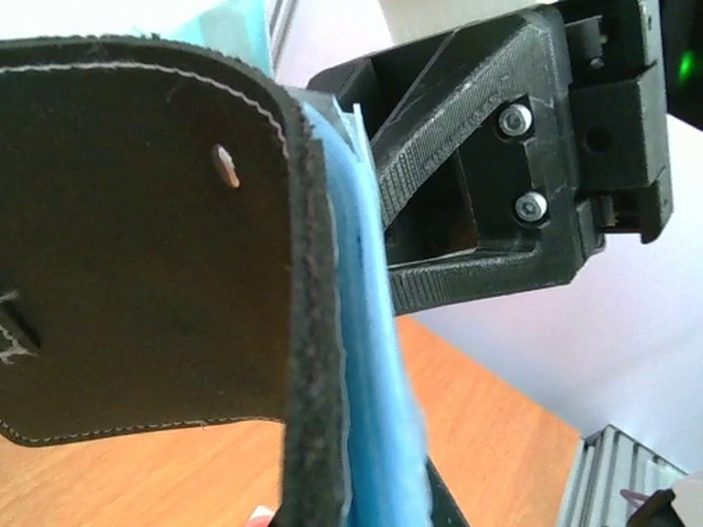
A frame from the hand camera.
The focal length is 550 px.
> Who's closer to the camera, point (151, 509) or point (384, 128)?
point (384, 128)
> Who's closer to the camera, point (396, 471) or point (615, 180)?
point (396, 471)
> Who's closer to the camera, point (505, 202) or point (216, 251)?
point (216, 251)
